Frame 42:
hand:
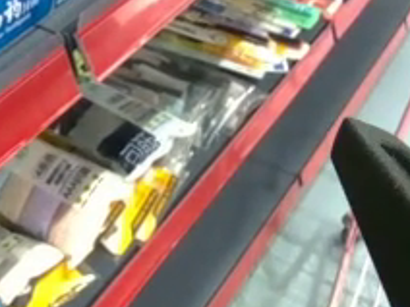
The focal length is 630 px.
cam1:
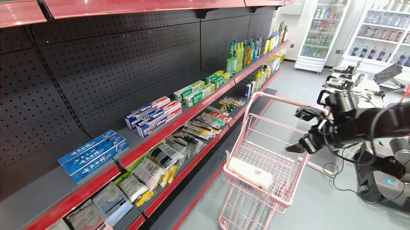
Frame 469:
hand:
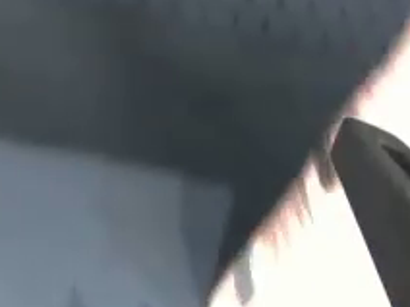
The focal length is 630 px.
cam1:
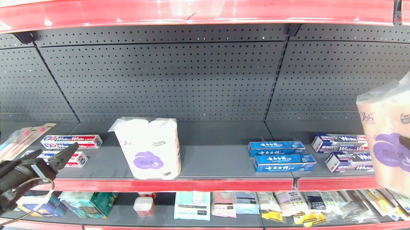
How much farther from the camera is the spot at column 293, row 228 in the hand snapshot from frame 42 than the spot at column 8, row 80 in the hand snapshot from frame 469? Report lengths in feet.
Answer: 3.9
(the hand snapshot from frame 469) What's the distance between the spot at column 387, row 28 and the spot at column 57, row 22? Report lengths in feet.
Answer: 0.9
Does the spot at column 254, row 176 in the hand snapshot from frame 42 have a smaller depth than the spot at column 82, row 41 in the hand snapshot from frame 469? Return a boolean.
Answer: False
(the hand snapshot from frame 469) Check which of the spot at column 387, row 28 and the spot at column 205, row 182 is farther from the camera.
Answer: spot at column 387, row 28
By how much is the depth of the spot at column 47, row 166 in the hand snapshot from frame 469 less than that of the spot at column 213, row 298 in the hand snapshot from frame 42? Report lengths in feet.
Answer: 3.0
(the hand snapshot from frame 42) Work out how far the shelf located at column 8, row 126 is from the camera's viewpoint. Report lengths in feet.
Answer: 1.3
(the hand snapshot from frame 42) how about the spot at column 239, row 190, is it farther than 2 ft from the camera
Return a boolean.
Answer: True
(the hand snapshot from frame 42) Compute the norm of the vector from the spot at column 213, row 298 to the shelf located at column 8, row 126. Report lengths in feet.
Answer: 3.1
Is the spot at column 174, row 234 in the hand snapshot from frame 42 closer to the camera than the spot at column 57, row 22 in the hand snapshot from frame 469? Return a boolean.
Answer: False
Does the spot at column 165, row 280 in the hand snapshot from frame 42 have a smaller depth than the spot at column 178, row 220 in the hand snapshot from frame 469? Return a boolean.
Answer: False
